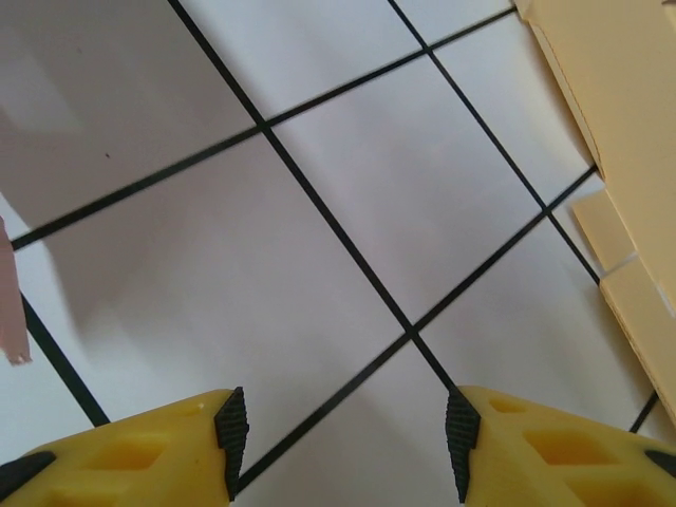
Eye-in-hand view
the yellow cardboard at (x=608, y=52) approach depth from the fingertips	21.1 cm
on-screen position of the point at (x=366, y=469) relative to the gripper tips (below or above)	Below
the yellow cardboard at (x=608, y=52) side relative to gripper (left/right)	Right
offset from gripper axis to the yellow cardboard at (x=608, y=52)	16.1 cm to the right, then 7.2 cm up
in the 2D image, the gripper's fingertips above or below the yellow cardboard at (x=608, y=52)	Below
